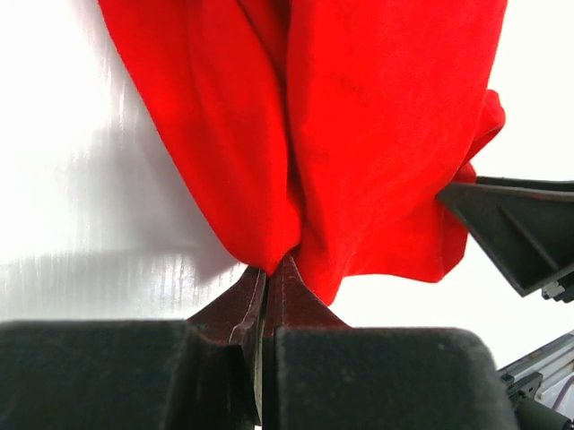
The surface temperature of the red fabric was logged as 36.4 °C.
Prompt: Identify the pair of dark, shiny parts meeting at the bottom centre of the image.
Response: They are the jaws of the gripper that the camera is mounted on.

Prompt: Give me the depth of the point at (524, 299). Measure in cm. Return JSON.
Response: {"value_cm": 44.8}

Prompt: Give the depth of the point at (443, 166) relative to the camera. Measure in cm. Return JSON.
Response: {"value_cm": 19.8}

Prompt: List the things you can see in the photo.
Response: A piece of red fabric, a pale surface, dark gripper jaws at the bottom, and another black gripper-like tool at the right are in view.

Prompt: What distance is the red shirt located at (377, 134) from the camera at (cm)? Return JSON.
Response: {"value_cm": 14.4}

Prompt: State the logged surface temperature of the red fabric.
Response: The red fabric's logged surface temperature is 36.4 °C.

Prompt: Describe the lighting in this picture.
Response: Bright, with an overexposed background

